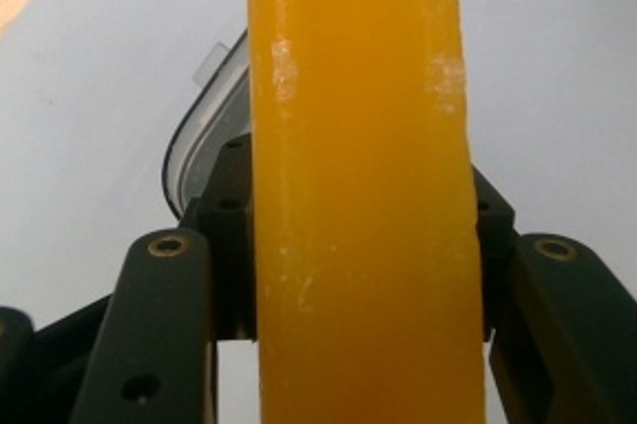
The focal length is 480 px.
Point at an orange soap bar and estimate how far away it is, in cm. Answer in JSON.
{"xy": [366, 246], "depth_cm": 7.4}
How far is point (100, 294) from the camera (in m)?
0.244
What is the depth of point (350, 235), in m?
0.074
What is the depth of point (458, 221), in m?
0.075
